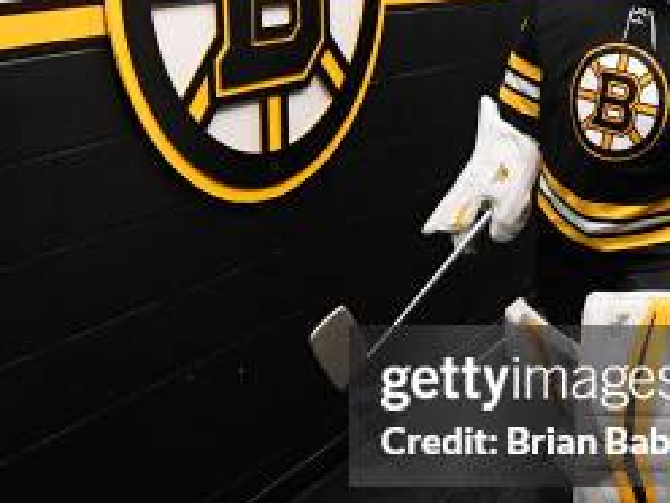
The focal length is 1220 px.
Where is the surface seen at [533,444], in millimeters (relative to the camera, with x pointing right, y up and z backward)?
(559, -550, -3574)

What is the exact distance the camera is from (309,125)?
3065mm

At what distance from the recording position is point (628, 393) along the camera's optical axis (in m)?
2.35

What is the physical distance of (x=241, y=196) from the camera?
110 inches

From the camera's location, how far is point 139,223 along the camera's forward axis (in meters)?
2.46

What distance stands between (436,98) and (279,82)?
3.76 ft

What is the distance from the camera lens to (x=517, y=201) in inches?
103

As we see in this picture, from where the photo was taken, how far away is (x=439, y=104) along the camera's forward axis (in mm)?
3961

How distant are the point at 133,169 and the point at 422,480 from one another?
134cm

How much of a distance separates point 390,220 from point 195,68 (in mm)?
1200

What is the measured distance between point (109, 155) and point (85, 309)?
305 mm

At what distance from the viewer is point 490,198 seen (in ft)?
8.61

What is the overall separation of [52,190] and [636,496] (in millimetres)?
1218

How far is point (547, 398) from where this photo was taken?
10.9 feet

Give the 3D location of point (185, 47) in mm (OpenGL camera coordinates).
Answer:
(-314, 427, -2516)

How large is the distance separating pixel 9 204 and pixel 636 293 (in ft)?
3.89

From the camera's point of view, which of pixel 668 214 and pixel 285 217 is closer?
pixel 668 214

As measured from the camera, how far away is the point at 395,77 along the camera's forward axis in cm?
359

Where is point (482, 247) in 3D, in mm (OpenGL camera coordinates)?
(544, 17, -4649)
